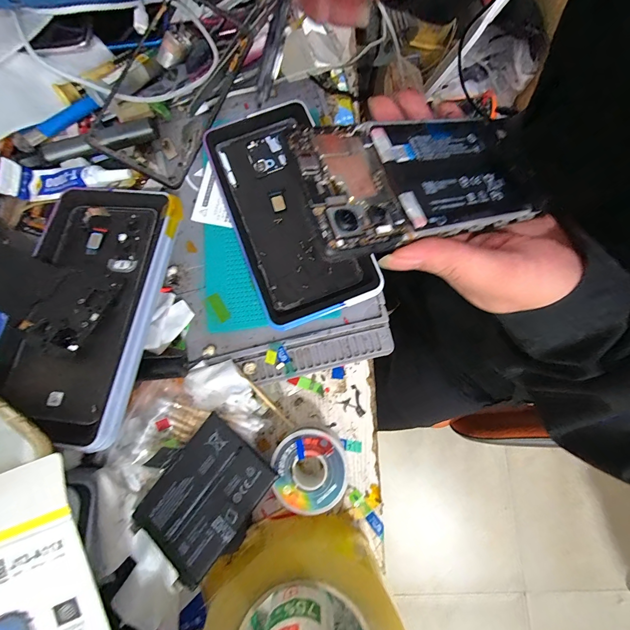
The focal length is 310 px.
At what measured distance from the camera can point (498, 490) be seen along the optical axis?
90.7 cm

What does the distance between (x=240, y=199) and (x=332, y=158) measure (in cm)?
12.7

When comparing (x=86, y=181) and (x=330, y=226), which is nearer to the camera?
(x=330, y=226)

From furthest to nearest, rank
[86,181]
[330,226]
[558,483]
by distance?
[558,483] → [86,181] → [330,226]

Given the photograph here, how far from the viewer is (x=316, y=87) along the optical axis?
0.293 m

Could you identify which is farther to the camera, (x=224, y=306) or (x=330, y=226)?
(x=224, y=306)

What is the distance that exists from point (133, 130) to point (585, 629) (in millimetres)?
1512

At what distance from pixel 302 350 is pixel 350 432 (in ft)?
0.249

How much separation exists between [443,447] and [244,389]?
2.924 feet

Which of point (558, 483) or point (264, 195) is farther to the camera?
point (558, 483)

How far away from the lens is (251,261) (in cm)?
24.9

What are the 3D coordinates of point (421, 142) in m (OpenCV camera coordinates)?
(0.061, -0.099, 0.175)

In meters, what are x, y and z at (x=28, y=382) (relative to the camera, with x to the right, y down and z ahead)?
(-0.195, 0.046, 0.208)

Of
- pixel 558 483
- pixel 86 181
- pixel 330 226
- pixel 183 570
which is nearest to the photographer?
pixel 330 226

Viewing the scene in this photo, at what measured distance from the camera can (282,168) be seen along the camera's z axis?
10.47 inches

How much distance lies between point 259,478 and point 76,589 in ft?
0.337

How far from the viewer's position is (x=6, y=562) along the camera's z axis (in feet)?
0.505

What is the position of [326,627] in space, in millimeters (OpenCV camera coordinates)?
(6, 168, 164)

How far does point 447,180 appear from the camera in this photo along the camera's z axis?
6.76 inches

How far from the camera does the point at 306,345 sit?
251 millimetres

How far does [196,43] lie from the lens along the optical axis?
0.284 meters

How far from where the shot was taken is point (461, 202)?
170mm

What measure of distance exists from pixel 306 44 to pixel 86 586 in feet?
1.486
